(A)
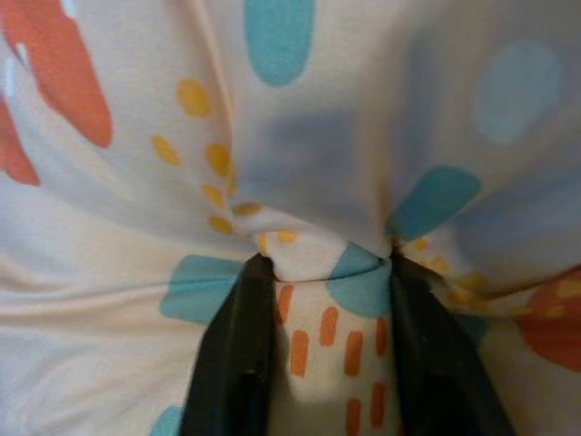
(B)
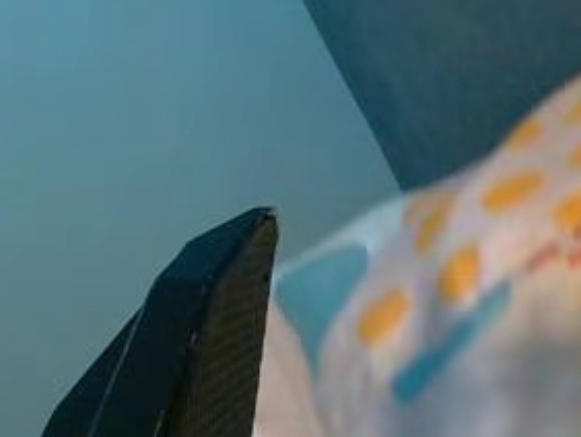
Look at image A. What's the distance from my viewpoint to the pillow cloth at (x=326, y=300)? roughly 8.3 cm
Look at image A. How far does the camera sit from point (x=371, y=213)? roughly 8.2 cm
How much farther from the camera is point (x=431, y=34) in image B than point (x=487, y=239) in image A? 21.1 cm
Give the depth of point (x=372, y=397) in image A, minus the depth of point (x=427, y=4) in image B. -21.4 cm
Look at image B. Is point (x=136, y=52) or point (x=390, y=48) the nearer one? point (x=390, y=48)
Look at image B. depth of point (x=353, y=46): roughly 30.0 cm
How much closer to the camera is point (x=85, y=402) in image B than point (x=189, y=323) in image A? 2.1 cm
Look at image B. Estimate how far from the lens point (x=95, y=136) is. roughly 42.1 cm
